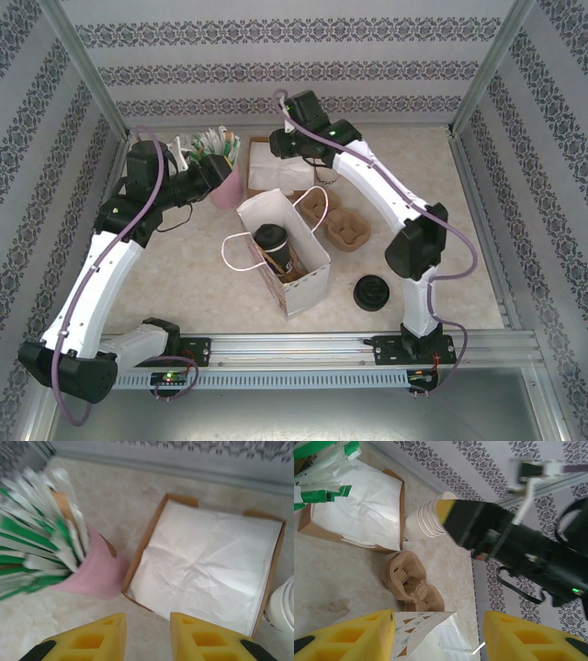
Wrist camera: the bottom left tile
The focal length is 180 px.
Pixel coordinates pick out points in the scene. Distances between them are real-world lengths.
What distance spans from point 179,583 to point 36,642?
0.325 m

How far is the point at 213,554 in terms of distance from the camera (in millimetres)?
299

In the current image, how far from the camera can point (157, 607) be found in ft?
0.917

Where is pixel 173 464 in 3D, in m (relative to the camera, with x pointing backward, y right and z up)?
(-0.448, 0.066, 0.221)

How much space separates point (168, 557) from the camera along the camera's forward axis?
0.322 meters

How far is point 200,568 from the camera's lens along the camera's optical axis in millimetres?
296

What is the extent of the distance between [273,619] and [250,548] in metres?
0.106

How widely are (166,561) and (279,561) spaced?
7.76 inches

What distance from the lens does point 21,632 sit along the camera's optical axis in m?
0.388

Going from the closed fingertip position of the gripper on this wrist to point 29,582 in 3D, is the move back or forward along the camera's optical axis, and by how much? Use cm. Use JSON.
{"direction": "forward", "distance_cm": 7.1}

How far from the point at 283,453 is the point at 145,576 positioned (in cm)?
33.0

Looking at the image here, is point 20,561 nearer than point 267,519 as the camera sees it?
Yes

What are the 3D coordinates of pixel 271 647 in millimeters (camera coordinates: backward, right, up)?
(-276, 192, -147)

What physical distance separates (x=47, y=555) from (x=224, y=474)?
393 mm

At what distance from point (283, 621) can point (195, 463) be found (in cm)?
36.3

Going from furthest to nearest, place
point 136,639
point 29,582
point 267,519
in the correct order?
point 136,639 > point 267,519 > point 29,582

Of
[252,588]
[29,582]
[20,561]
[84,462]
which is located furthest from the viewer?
[84,462]

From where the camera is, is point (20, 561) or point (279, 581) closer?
point (20, 561)

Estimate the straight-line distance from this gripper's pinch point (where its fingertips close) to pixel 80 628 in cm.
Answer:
3.4

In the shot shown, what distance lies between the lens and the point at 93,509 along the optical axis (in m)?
0.453

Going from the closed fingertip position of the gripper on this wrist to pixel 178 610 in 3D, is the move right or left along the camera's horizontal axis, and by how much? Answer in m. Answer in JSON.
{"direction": "right", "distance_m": 0.046}

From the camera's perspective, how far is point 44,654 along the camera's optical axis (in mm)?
57

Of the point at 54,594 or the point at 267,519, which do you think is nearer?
the point at 267,519

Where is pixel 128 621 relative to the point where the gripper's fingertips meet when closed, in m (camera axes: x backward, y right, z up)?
(-0.249, -0.036, -0.096)

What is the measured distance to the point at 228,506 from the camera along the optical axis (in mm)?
368

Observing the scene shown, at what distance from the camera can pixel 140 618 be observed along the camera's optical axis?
339 millimetres

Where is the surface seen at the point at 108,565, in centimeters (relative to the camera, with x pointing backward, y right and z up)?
(-28.2, -6.0, -1.9)
